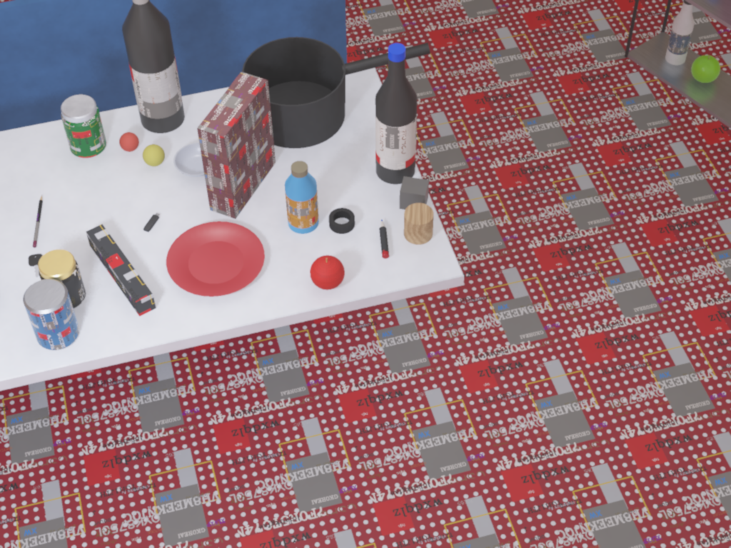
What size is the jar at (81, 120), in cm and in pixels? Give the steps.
Real span ~ 12.3 cm
Edges: (75, 95), (91, 157)
Span in pixels = sqrt((91 - 75)**2 + (157 - 95)**2) = 64 px
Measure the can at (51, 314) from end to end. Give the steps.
Real span ~ 12.4 cm
Edges: (40, 280), (62, 348)
Span in pixels = sqrt((62 - 40)**2 + (348 - 280)**2) = 71 px
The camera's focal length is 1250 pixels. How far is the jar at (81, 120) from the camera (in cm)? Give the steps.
Depth = focal length * real span / span in pixels = 1250 * 12.3 / 64 = 240.2 cm
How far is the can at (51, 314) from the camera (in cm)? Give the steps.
Depth = focal length * real span / span in pixels = 1250 * 12.4 / 71 = 218.3 cm
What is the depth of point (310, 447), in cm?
293.8
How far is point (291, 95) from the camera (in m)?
2.528
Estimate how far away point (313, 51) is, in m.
2.491
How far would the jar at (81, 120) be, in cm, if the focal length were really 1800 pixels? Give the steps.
Depth = focal length * real span / span in pixels = 1800 * 12.3 / 64 = 345.9 cm
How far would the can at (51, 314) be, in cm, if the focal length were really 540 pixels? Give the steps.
Depth = focal length * real span / span in pixels = 540 * 12.4 / 71 = 94.3 cm
